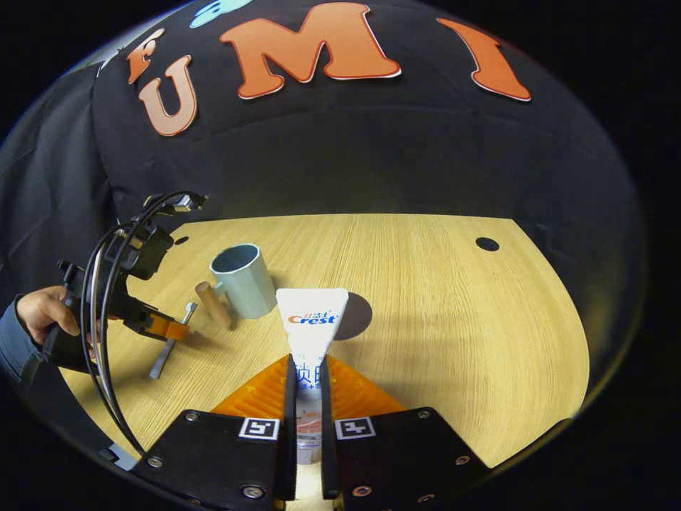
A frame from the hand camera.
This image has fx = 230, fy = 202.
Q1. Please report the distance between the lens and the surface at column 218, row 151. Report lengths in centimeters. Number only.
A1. 54.1

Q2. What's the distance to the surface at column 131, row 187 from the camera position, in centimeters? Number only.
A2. 59.1

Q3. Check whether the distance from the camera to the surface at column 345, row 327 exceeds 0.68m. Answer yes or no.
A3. No.

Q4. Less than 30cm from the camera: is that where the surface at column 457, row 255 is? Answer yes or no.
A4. No.

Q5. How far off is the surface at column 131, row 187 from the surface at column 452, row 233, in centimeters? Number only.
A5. 112.7

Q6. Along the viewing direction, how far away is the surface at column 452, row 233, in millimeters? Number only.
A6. 504

